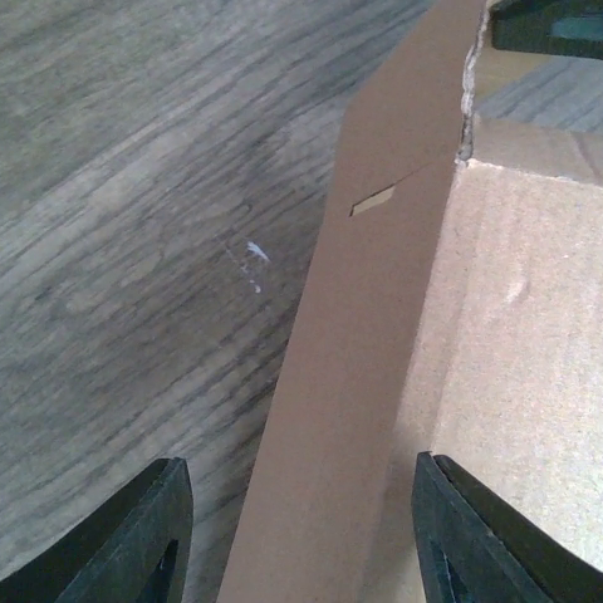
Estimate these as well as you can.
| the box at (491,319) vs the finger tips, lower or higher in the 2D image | higher |
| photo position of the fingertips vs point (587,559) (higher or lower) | higher |
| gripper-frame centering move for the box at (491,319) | 0.043 m to the right, 0.022 m up |
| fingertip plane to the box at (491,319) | 0.028 m |
